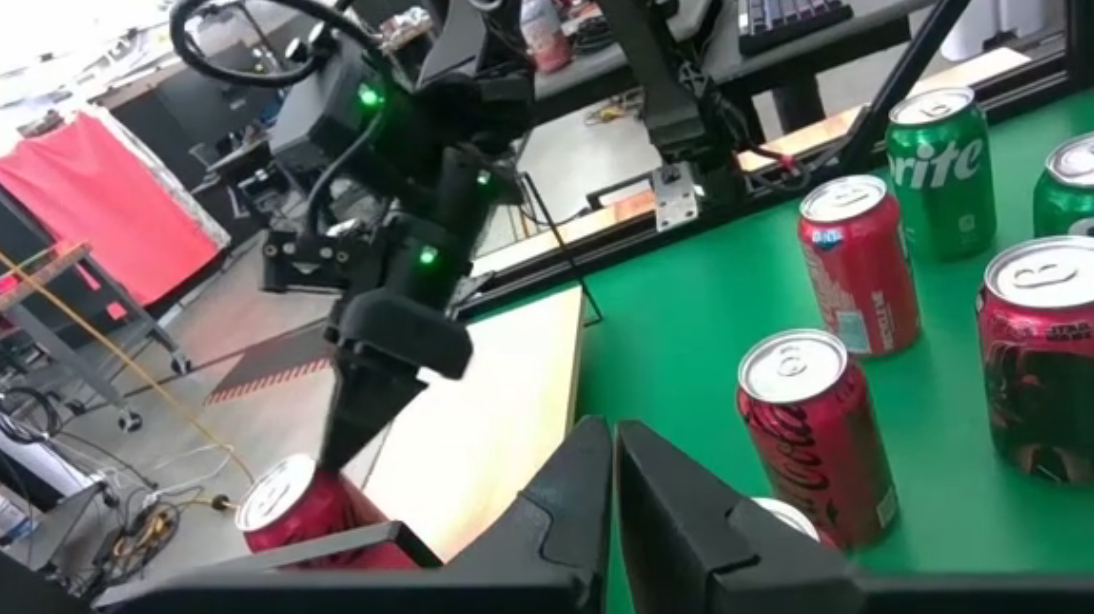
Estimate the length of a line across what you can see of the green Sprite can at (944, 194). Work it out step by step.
Physical span ≈ 12.9 cm
Edge pixels: (931, 91), (952, 257)
Span in pixels = √((952 - 931)² + (257 - 91)²) = 167 px
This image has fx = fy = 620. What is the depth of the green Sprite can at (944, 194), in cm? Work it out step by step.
Distance from the camera = focal length × physical span / span in pixels = 620 × 12.9 / 167 = 47.9 cm
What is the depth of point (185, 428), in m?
3.294
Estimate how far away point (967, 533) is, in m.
0.331
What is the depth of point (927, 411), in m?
0.400
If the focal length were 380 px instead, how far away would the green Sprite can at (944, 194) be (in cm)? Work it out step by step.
Distance from the camera = focal length × physical span / span in pixels = 380 × 12.9 / 167 = 29.4 cm
